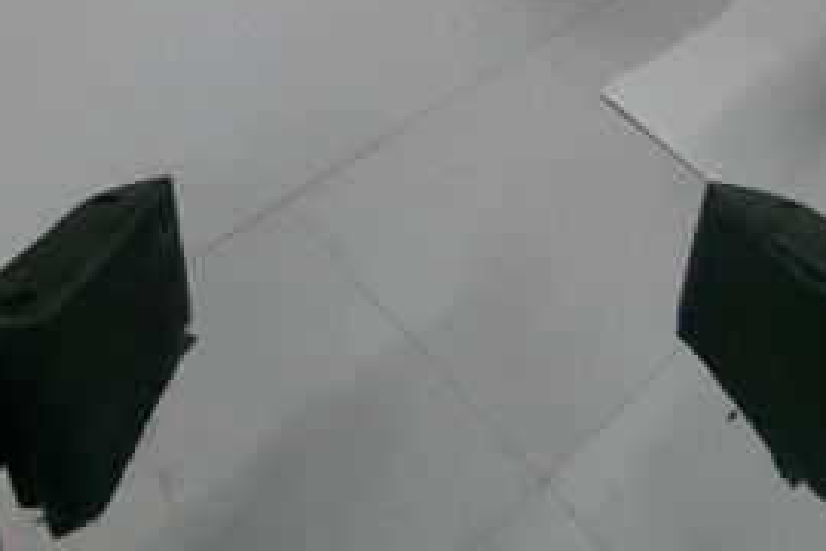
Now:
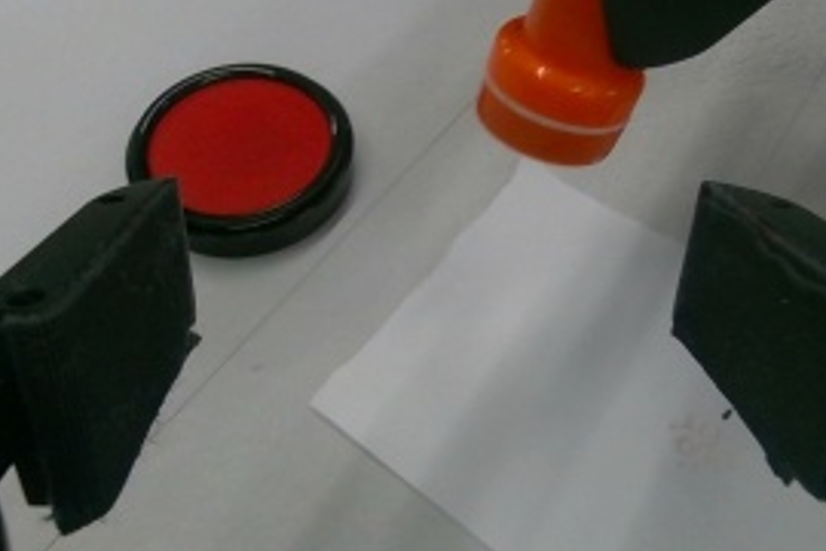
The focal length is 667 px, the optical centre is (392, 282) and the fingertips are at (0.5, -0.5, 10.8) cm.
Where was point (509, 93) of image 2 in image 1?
out of view
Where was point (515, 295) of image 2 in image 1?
[782, 49]
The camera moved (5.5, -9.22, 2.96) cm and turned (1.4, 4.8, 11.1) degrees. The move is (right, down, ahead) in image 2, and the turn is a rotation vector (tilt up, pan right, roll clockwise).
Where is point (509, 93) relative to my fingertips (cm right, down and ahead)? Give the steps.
Match in image 1: out of view, so can't triangulate
Depth by eye ≈ 10.8 cm
Right of the camera = (x − centre x) × depth / focal length = (509 − 392) × 10.8 / 667 = 1.9 cm
Down from the camera = (y − centre y) × depth / focal length = (93 − 282) × 10.8 / 667 = -3.1 cm
From the fingertips = (right, down, depth) − fingertips = (1.9, -3.1, 10.8) − (0.5, -0.5, 10.8) = (1.4, -2.6, 0.0) cm
Between the fingers? no
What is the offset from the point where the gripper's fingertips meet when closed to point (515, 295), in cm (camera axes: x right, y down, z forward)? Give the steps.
Match in image 1: (782, 49)
Lens distortion: small
Without the rotation = (782, 49) rotated by (-1.4, -4.8, -11.1) degrees = (660, 14)
Disparity in y = 14 − 295 = -281 px
Pixels from centre = 14 − 282 = -268 px
Depth = (focal length × move down − pixels from centre × move ahead) / disparity = (667 × (-9.22) − (-268) × 2.96) / (-281) = (-6149.74 − (-793.28)) / (-281) = -5356.46 / (-281) = 19.1 cm
Right of the camera = (x − centre x) × depth / focal length = (515 − 392) × 19.1 / 667 = 3.5 cm
Down from the camera = (y − centre y) × depth / focal length = (295 − 282) × 19.1 / 667 = 0.4 cm
From the fingertips = (right, down, depth) − fingertips = (3.5, 0.4, 19.1) − (0.5, -0.5, 10.8) = (3.0, 0.9, 8.3) cm
Between the fingers? no
